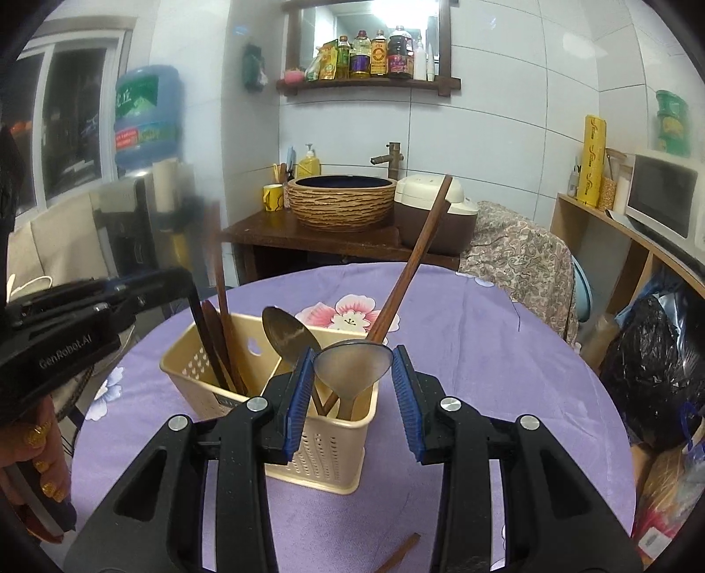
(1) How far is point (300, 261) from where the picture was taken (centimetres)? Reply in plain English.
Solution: Relative to the camera, point (300, 261) sits at a depth of 122.6 centimetres.
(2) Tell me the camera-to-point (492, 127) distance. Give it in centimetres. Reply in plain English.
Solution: The range from the camera to point (492, 127) is 85.4 centimetres.
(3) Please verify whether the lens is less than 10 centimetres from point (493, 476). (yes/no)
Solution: no
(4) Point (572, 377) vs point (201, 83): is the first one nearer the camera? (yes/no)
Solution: yes
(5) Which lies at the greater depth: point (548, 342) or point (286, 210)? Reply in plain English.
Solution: Of point (548, 342) and point (286, 210), the one with the larger depth is point (286, 210).
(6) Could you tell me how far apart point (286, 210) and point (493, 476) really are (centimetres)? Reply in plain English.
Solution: A string stretched from point (286, 210) to point (493, 476) would measure 109.7 centimetres.
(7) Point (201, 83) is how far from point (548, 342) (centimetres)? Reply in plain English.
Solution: The vector from point (548, 342) to point (201, 83) has a length of 122.9 centimetres.
